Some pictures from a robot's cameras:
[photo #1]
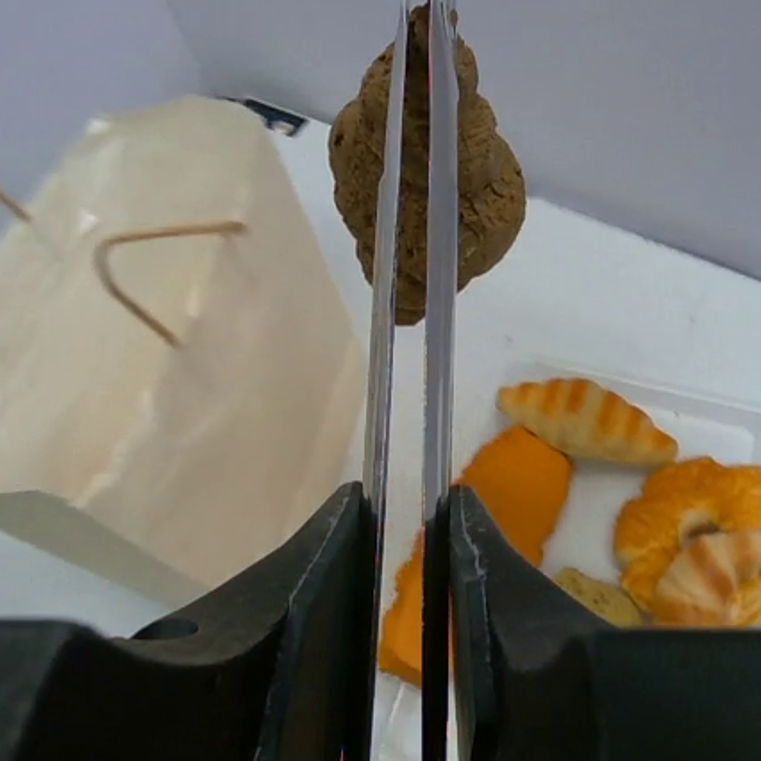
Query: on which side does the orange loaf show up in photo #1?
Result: Right
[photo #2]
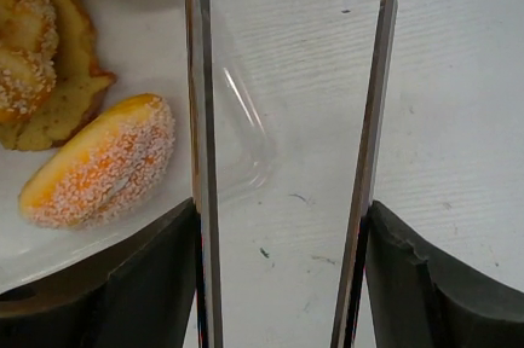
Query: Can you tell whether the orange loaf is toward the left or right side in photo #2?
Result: Left
